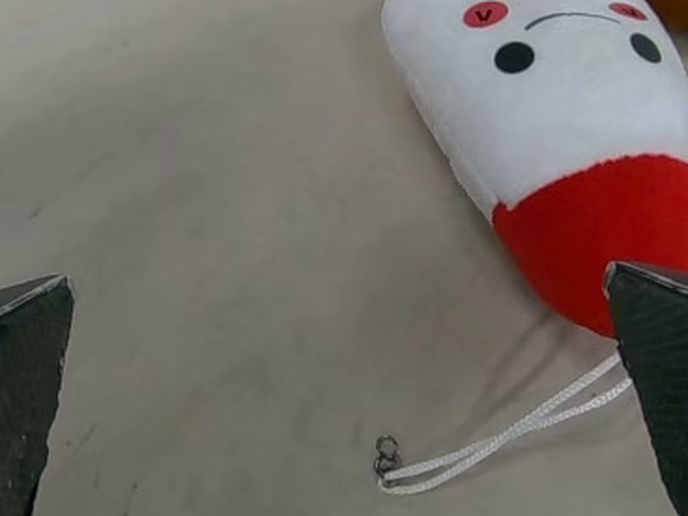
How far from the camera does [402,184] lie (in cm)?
19.1

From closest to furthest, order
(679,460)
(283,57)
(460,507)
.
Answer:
(679,460) → (460,507) → (283,57)

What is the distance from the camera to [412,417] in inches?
6.27

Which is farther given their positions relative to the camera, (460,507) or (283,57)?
(283,57)

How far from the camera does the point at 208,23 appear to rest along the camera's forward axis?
22.1 cm

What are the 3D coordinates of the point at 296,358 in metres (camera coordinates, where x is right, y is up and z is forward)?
(-0.011, -0.022, 0.165)

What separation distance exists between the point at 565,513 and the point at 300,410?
5.5 cm

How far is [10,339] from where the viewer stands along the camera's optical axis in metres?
0.079

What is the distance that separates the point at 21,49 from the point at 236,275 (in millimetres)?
105

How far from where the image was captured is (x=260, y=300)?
172mm

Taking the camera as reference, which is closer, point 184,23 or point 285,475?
point 285,475

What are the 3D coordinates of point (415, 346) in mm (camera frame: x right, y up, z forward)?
(16, -20, 168)

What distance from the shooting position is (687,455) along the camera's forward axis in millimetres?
88

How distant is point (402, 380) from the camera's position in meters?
0.163

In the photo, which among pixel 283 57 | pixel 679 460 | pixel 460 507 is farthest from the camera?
pixel 283 57

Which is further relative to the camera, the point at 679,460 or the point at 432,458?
the point at 432,458

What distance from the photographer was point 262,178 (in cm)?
19.0

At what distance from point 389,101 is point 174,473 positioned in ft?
0.373

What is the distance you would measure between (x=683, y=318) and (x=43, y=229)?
0.146 m

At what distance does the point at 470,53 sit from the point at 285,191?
5.7 centimetres

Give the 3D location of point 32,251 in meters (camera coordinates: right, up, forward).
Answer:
(-0.076, 0.001, 0.175)

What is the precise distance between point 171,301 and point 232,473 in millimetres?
43

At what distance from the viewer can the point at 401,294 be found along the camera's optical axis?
0.174 meters
